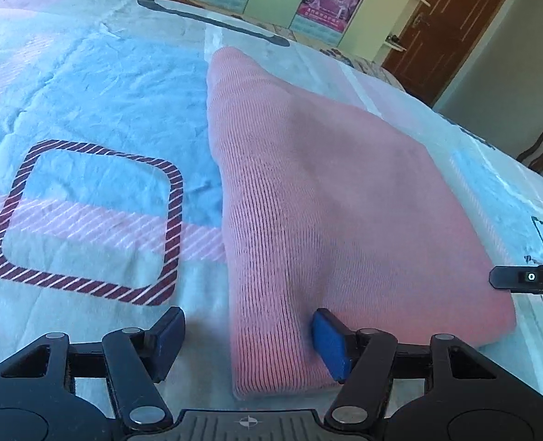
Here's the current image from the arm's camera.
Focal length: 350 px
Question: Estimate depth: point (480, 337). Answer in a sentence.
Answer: Looking through the camera, point (480, 337) is about 0.197m away.

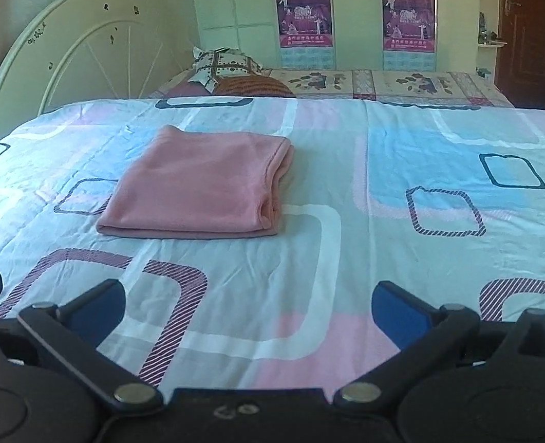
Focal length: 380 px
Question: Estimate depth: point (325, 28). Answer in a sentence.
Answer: Looking through the camera, point (325, 28) is about 2.466m away.

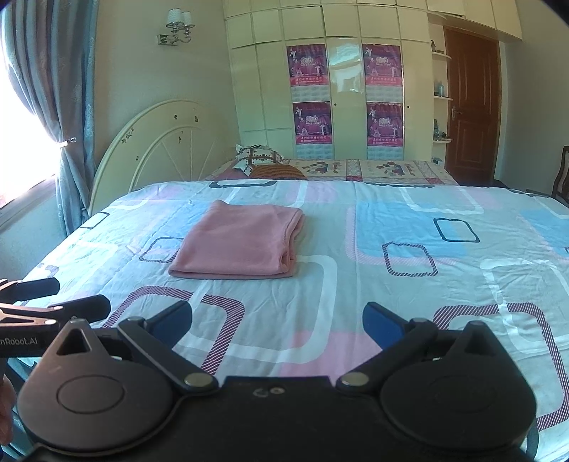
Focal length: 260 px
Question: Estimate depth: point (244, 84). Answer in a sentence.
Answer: Looking through the camera, point (244, 84) is about 2.416m away.

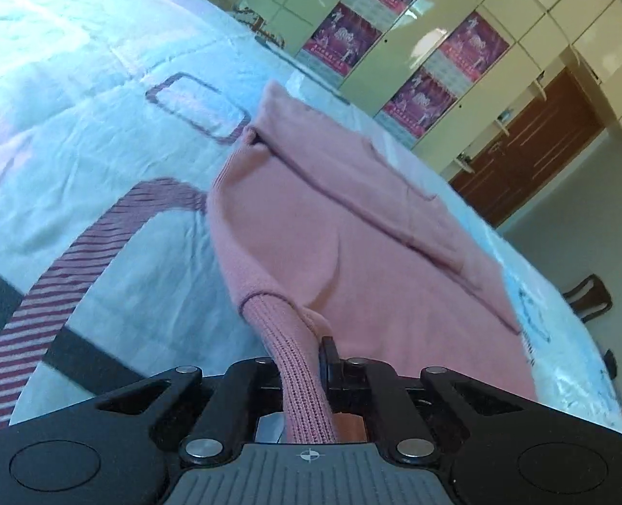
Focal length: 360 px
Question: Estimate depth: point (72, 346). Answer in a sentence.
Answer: Looking through the camera, point (72, 346) is about 0.123m away.

